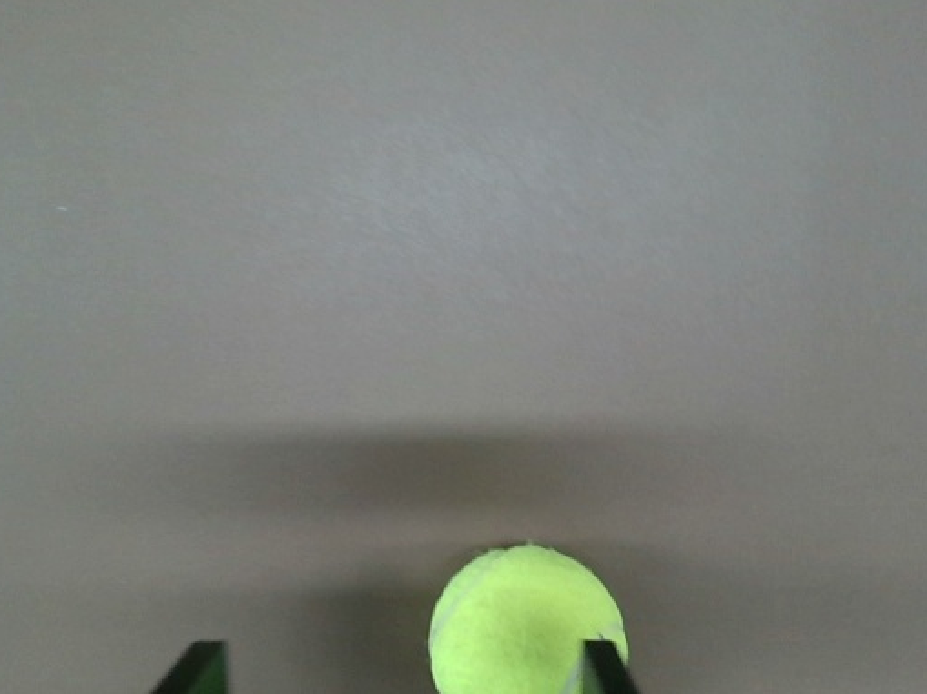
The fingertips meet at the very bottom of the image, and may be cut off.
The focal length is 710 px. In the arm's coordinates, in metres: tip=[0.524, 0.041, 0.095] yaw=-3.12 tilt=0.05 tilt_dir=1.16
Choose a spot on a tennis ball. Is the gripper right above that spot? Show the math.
Tennis ball: at (518, 614)
Where the gripper would land: (424, 540)
Gap right in the image ~ 0.030 m
Gap up in the image ~ -0.009 m
Image right, in the arm's axes = (cos(yaw), sin(yaw)) = (cos(-3.12), sin(-3.12)) = (-1.000, -0.022)
Image up, in the arm's axes = (-sin(yaw), cos(yaw)) = (0.022, -1.000)
Move = gap right * image right + gap up * image up = 0.030 * (-1.000, -0.022) + (-0.009) * (0.022, -1.000) = (-0.030, 0.008) m
Goal = tip + move = (0.524, 0.041) + (-0.030, 0.008) = (0.494, 0.049) m
Length of the move = sqrt((-0.030)**2 + 0.008**2) = 0.031 m
Lined up (within 0.02 m)? 0.031 >= 0.02, so no
